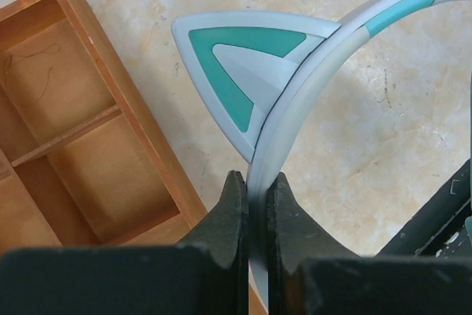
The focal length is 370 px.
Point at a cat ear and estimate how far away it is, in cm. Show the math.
Pixel: (244, 48)
Endpoints: (179, 17), (285, 87)
Size in pixels = √((285 - 179)² + (87 - 17)²) = 127 px
Actual size ≈ 3.9 cm
Depth = focal length · actual size / size in pixels = 370 · 3.9 / 127 = 11.4 cm
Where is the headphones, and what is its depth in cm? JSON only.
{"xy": [264, 57], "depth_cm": 11.5}
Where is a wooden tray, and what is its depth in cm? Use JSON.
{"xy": [39, 165], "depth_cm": 26.8}
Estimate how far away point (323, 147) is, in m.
0.304
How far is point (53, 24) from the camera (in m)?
0.274
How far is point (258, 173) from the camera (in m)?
0.120
